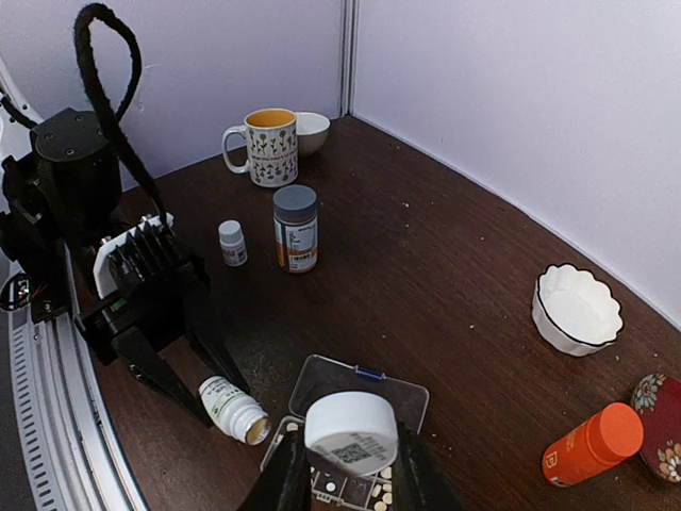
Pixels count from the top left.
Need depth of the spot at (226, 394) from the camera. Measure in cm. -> 20.0
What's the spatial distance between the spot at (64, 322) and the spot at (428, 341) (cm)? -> 48.1
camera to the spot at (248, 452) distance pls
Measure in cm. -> 30.2
